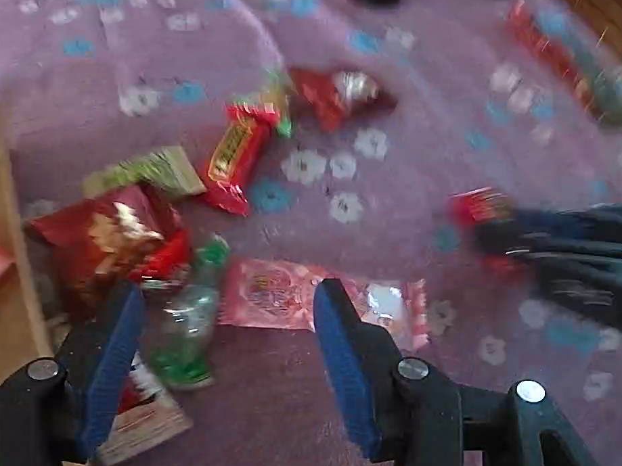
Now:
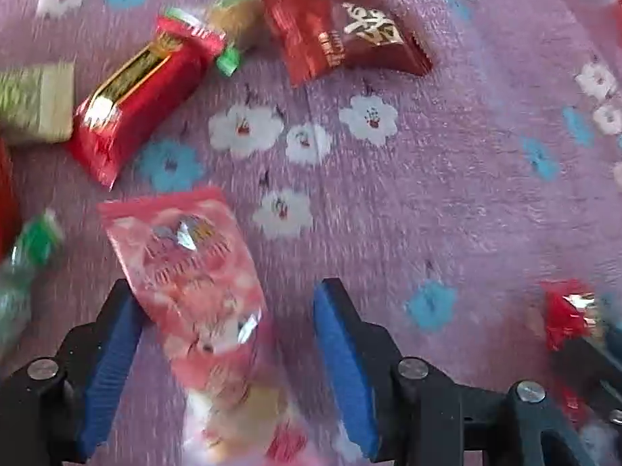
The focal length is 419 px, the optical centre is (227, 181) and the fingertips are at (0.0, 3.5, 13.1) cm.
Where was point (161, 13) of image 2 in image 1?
[228, 103]
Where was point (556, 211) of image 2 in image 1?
[500, 170]
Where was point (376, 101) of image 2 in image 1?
[372, 131]
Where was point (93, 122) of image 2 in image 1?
[219, 177]
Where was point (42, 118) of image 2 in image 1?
[180, 181]
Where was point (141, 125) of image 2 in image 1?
[249, 174]
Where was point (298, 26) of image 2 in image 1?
[319, 97]
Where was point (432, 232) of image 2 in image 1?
[431, 198]
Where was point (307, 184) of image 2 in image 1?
[352, 189]
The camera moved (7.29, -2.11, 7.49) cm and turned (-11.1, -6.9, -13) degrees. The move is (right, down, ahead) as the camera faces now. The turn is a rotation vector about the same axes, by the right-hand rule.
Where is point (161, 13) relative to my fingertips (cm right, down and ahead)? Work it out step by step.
Same point in image 1: (228, 103)
Lens distortion: small
Without the rotation = (228, 103) rotated by (11.1, 6.9, 13) degrees = (308, 22)
Disparity in x = 308 - 161 = 147 px
Pixels from centre = 308 - 227 = 81 px
Depth = (focal length × move right - pixels from centre × move ahead) / disparity = (419 × 7.29 - 81 × 7.49) / 147 = (3054.51 - 606.69) / 147 = 2447.82 / 147 = 16.7 cm
Right of the camera ≈ -2.8 cm
Down from the camera ≈ -7.1 cm
Offset = (right, down, depth) - fingertips = (-2.8, -7.1, 16.7) - (0.0, 3.5, 13.1) = (-2.8, -10.6, 3.6) cm
Would the fingertips close on that exact spot? no
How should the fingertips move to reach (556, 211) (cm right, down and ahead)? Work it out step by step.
Same point in image 1: (500, 170)
Lens distortion: too large to triangulate
Estimated depth ≈ 14.5 cm
Right of the camera ≈ 14.8 cm
Down from the camera ≈ 1.4 cm
Offset = (right, down, depth) - fingertips = (14.8, 1.4, 14.5) - (0.0, 3.5, 13.1) = (14.8, -2.1, 1.4) cm
Would the fingertips close on that exact spot? no
